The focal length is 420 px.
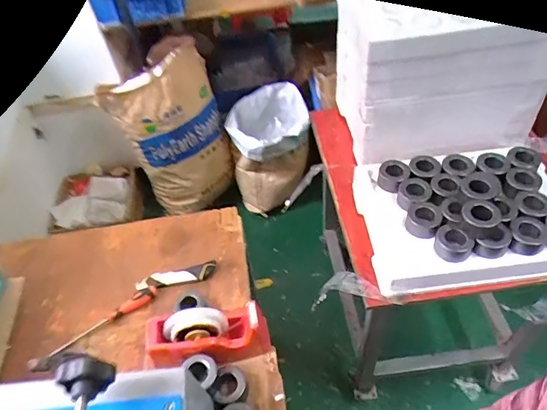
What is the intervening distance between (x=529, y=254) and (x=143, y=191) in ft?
4.992

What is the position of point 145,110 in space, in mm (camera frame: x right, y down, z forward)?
(-439, -324, 1441)

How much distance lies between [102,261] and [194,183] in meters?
0.803

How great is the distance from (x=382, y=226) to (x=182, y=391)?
50.3 cm

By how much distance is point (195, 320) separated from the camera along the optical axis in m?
0.698

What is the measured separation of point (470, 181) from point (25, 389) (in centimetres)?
77.3

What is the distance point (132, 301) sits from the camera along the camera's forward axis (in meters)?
0.821

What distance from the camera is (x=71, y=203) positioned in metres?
1.593

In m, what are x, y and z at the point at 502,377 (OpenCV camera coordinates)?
(0.664, 0.500, 1.216)

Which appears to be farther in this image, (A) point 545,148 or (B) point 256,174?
(B) point 256,174

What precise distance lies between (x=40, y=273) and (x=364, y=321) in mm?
839

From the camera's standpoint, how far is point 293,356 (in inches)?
54.91

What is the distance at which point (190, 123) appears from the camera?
1.549 m

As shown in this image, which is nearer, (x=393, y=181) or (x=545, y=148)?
(x=393, y=181)

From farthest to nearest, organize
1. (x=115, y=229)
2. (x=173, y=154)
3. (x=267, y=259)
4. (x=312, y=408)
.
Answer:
(x=267, y=259) → (x=173, y=154) → (x=312, y=408) → (x=115, y=229)

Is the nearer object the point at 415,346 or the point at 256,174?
the point at 415,346

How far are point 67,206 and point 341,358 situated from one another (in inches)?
45.02

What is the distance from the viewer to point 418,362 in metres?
1.154

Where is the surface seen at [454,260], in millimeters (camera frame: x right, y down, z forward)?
(314, 97, 727)

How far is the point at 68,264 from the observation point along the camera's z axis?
0.928 metres

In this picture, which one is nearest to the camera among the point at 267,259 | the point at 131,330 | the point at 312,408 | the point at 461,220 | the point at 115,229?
the point at 461,220

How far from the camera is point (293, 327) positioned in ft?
4.820

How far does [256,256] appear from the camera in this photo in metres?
1.811
